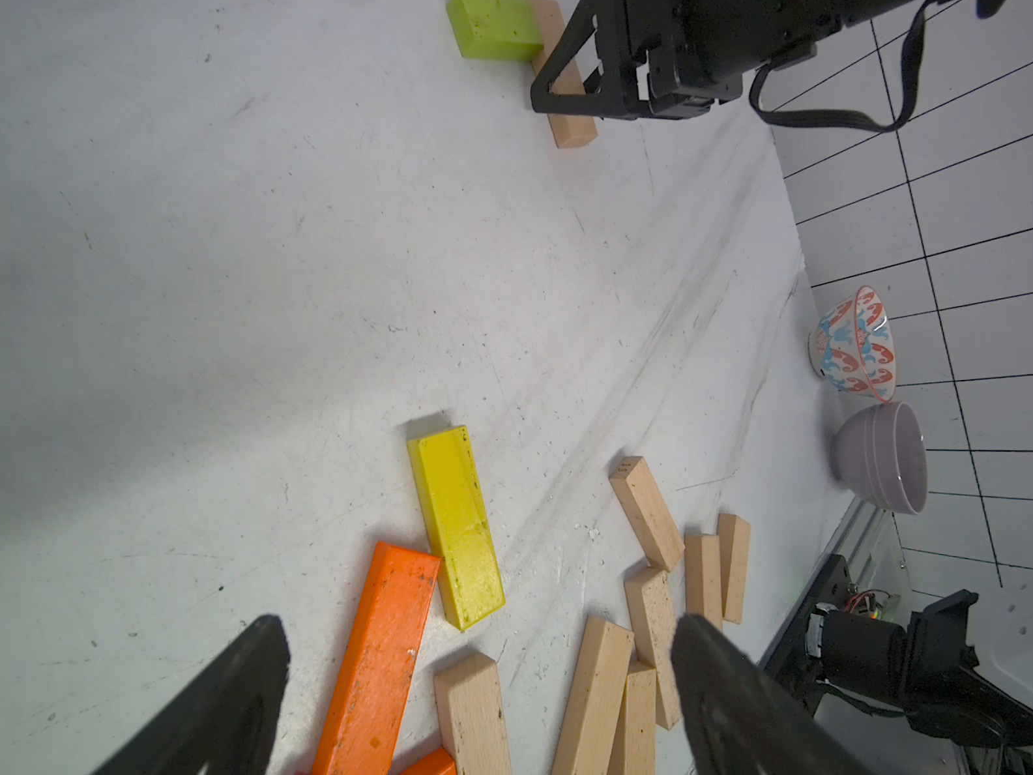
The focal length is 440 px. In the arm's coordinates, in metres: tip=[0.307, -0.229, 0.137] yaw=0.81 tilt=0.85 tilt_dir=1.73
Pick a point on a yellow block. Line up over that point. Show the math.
Yellow block: at (455, 528)
Where the gripper would land: (316, 552)
Gap right in the image ~ 0.062 m
Gap up in the image ~ 0.006 m
Image right, in the arm's axes = (cos(yaw), sin(yaw)) = (cos(0.81), sin(0.81)) = (0.689, 0.724)
Image up, in the arm's axes = (-sin(yaw), cos(yaw)) = (-0.724, 0.689)
Move = gap right * image right + gap up * image up = 0.062 * (0.689, 0.724) + 0.006 * (-0.724, 0.689) = (0.038, 0.049) m
Goal = tip + move = (0.307, -0.229) + (0.038, 0.049) = (0.345, -0.180) m
Distance to move = sqrt(0.038**2 + 0.049**2) = 0.062 m
Lined up to begin with (within 0.02 m)? 0.062 >= 0.02, so no
